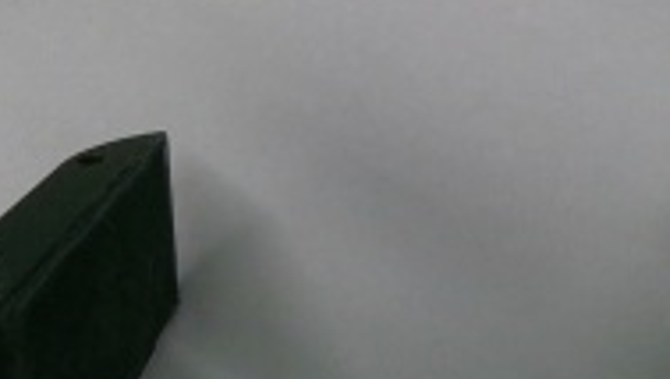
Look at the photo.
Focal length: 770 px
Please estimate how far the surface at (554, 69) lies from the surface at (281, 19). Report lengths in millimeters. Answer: 44
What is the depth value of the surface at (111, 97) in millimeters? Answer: 119
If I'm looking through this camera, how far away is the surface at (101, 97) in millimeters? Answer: 119
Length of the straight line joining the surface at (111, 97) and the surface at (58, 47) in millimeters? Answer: 14
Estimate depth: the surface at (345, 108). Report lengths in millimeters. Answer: 115
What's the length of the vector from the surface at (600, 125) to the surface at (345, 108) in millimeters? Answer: 38
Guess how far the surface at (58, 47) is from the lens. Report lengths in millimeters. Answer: 123
